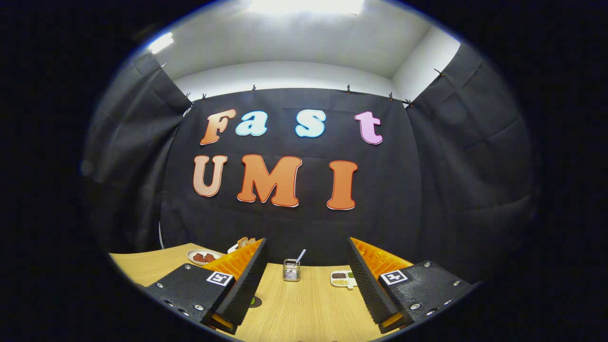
What is the depth value of the spot at pixel [222, 231] (centimeters)?
Answer:
73.7
Give a pixel on a white plate, and its distance along the optical axis in centimeters.
Answer:
[203, 257], 53.7 centimeters
